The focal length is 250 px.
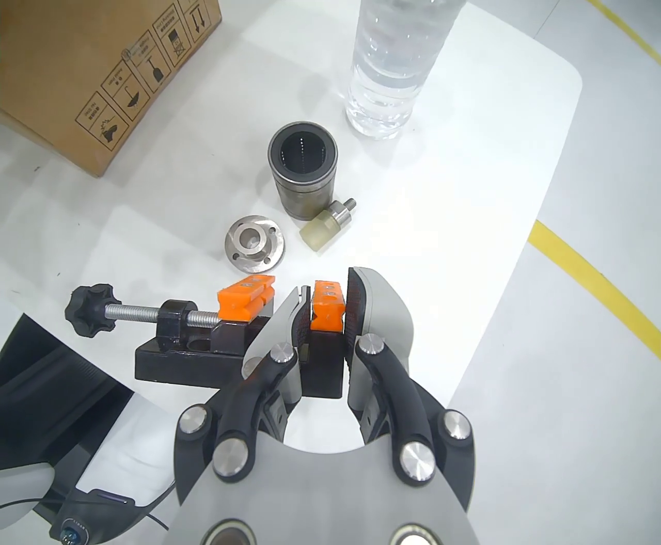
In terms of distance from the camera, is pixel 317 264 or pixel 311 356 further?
pixel 317 264

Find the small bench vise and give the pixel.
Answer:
(206,355)

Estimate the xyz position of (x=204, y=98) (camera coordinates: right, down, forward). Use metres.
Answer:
(-0.137, -0.196, 0.263)

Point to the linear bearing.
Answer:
(304, 170)

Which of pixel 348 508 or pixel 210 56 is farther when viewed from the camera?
pixel 210 56

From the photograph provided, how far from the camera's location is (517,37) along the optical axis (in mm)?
290

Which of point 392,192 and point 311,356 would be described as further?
point 392,192

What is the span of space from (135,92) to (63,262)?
7.16 inches

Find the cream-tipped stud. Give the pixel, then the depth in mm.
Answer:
(326,224), 231 mm

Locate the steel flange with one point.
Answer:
(255, 249)

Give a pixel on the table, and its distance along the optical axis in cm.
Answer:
(465, 205), 26.3 cm

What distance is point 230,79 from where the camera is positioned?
26.8 cm

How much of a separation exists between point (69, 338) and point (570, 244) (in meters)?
1.386

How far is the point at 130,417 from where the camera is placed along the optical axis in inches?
18.21

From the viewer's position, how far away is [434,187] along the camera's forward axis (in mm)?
264

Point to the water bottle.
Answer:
(392,61)

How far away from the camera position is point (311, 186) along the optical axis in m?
0.185

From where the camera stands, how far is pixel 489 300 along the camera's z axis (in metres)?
0.253

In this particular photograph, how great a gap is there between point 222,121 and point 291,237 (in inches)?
5.97

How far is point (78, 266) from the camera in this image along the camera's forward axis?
0.767 ft

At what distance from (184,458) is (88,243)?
0.916 feet

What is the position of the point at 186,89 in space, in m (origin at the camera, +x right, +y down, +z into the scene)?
(-0.158, -0.208, 0.262)

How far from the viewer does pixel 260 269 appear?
9.25 inches
